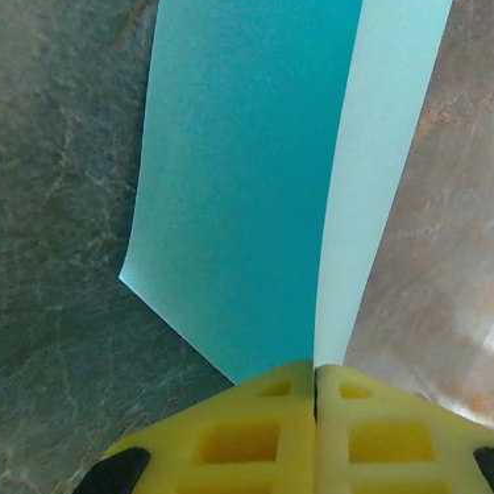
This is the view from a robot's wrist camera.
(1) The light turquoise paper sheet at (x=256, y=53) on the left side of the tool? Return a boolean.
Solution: True
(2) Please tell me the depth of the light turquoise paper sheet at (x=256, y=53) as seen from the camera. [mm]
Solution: Approx. 72mm.
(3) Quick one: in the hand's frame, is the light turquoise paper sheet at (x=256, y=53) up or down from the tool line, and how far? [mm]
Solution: Up by 59mm.
